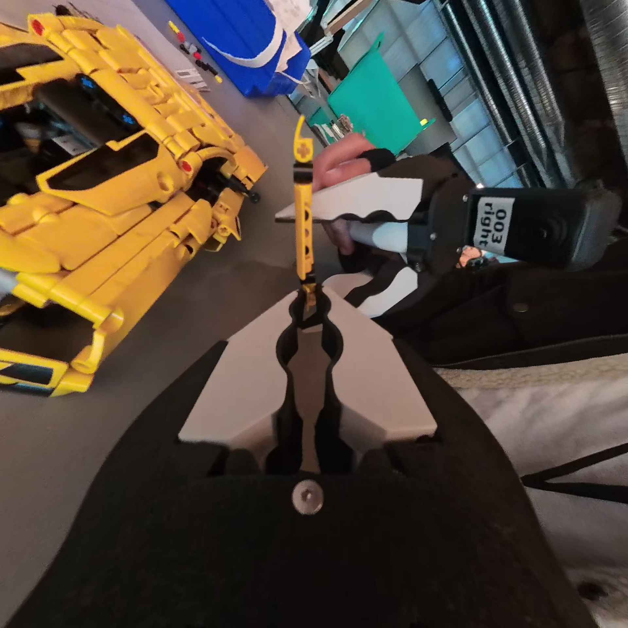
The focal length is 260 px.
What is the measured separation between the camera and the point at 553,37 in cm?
356.7

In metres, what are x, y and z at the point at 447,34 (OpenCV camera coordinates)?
(2.424, -5.063, 4.767)

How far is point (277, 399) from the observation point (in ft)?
0.24

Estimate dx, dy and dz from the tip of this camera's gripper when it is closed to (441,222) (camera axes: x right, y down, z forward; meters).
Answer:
(0.093, -0.052, 0.039)

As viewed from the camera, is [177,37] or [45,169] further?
[177,37]

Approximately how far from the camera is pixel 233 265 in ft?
0.70

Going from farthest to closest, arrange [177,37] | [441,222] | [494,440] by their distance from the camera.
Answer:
[177,37]
[441,222]
[494,440]

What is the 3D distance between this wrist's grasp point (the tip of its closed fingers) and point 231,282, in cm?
8.3

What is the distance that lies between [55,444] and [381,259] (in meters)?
0.22

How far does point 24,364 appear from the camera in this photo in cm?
8.0

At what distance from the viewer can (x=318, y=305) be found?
0.13m

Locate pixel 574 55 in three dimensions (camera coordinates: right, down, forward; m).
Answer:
(3.391, -3.370, 3.430)

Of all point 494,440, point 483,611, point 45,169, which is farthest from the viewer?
point 45,169

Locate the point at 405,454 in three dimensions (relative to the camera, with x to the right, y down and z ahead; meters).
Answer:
(0.021, 0.032, 0.061)

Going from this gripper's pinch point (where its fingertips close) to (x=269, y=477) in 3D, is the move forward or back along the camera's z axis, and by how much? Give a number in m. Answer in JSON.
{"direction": "back", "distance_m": 0.100}

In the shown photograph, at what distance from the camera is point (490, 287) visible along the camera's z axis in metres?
0.35

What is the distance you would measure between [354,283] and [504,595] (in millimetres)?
183

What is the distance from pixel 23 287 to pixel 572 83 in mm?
6025

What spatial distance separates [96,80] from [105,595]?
0.17 meters

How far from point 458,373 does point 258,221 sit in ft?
0.99

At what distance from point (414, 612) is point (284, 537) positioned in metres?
0.02

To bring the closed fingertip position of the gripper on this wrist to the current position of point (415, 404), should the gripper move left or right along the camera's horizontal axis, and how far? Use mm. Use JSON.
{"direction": "right", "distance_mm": 28}

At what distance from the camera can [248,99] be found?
42.9 centimetres

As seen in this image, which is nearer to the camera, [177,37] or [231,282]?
[231,282]

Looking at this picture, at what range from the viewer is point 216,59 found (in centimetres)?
39.8

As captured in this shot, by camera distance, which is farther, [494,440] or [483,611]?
[494,440]

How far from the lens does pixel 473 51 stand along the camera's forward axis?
4.58 m
